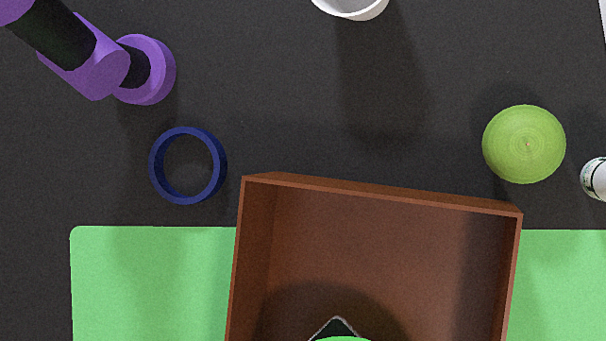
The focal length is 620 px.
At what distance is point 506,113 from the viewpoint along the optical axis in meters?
0.599

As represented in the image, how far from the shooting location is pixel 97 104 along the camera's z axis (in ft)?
2.522

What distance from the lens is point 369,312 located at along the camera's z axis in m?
0.691

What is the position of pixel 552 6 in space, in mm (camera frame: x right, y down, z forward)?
(257, -169, 637)

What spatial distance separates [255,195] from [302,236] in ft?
0.333

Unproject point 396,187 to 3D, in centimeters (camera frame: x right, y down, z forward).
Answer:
(10.2, 1.9, 67.2)

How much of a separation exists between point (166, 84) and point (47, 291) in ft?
1.044

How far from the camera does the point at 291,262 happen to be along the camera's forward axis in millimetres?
711

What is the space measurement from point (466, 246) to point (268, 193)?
0.726ft

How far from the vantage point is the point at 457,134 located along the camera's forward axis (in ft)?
2.180

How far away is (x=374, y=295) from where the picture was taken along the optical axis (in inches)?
27.12

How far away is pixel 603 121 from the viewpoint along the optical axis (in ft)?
2.064

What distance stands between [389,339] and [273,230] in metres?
0.179

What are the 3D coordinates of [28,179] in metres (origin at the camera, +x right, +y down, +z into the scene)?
(-0.357, 0.012, 0.797)

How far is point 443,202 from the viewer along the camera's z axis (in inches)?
21.83

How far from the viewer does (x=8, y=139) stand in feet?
2.632
